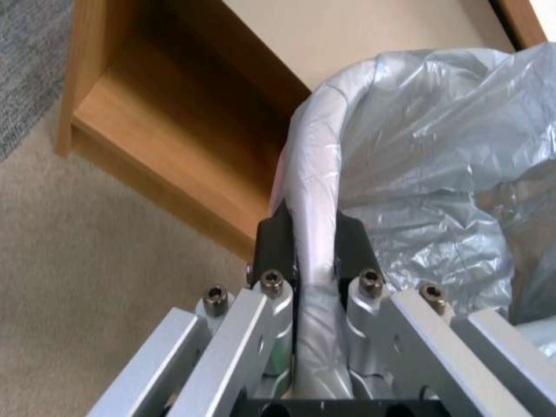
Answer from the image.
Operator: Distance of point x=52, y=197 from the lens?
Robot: Roughly 35.8 centimeters.
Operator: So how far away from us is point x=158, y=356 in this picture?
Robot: Roughly 7.2 centimeters.
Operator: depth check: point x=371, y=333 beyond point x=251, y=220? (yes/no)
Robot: No.
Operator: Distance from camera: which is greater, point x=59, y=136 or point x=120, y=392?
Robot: Point x=59, y=136.
